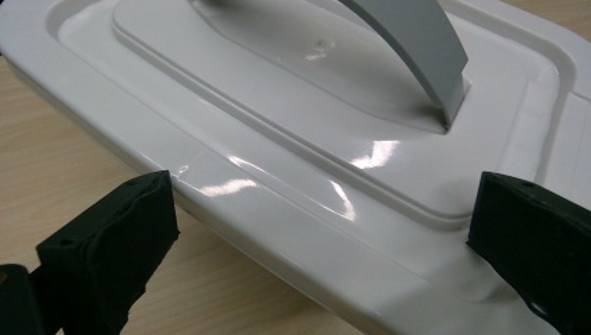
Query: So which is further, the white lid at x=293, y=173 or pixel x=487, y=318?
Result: the white lid at x=293, y=173
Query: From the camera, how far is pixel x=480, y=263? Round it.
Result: 9 cm
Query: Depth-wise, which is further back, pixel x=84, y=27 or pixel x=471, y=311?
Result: pixel x=84, y=27
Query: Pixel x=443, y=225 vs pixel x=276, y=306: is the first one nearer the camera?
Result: yes
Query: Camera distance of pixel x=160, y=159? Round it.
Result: 10 cm
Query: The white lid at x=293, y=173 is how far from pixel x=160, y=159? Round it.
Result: 4 cm
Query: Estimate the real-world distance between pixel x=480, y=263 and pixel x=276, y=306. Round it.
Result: 14 cm
